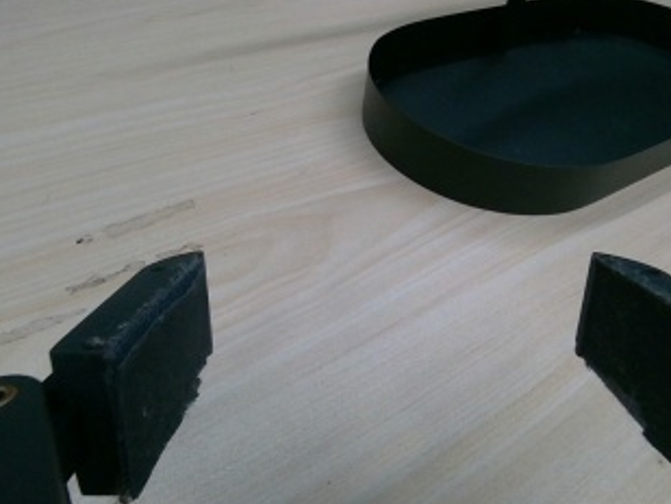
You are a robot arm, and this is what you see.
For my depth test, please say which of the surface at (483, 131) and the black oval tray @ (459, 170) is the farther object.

The surface at (483, 131)

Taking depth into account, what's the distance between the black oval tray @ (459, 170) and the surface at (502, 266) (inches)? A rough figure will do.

About 2 inches

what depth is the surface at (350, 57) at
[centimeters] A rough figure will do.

About 33 centimeters

